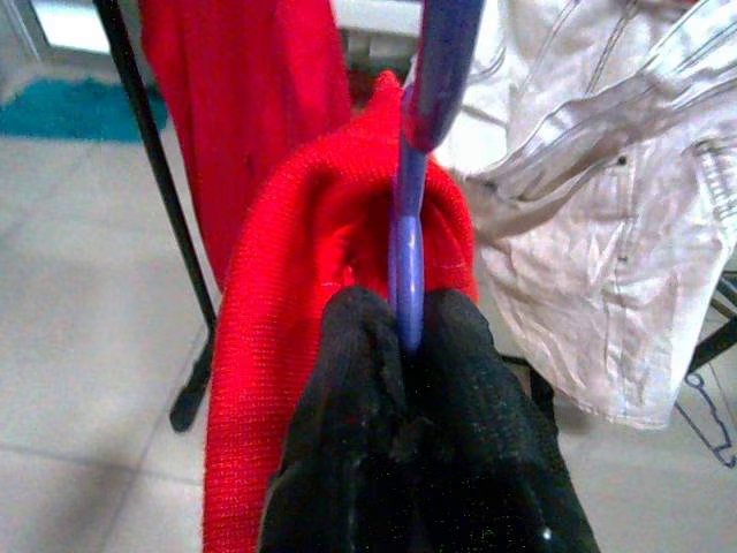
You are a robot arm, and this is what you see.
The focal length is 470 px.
camera to pixel (509, 243) distance pls
A. 19.9cm
B. 12.2cm
C. 32.4cm
D. 52.9cm
-> D
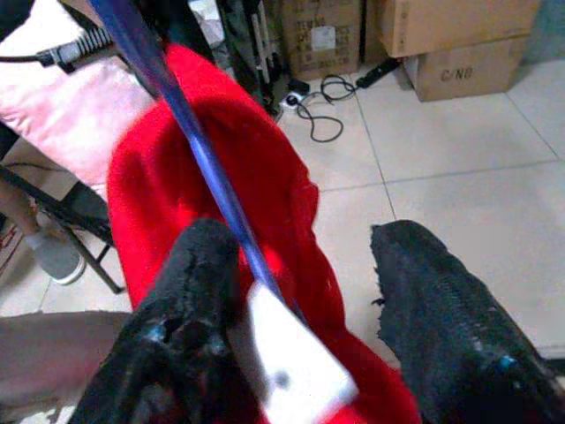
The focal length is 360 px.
camera to pixel (442, 62) distance pls
A. 114.9cm
B. 207.7cm
-> A
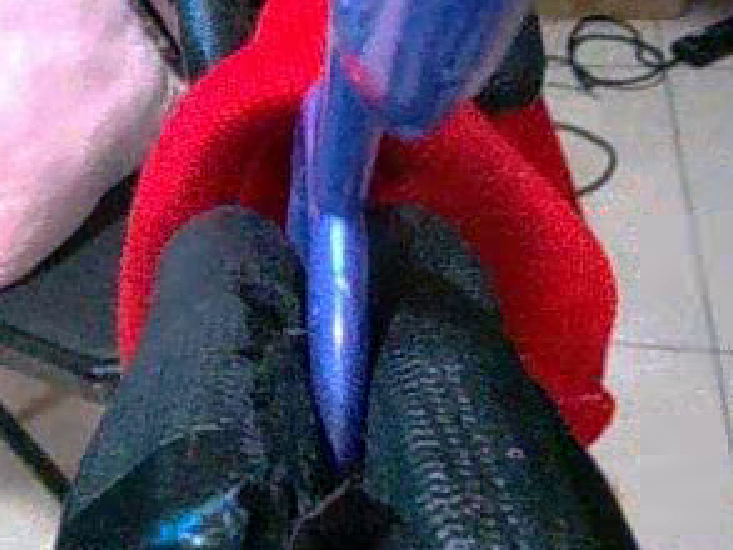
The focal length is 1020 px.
camera to pixel (78, 163) distance pls
A. 143.9cm
B. 81.2cm
-> B
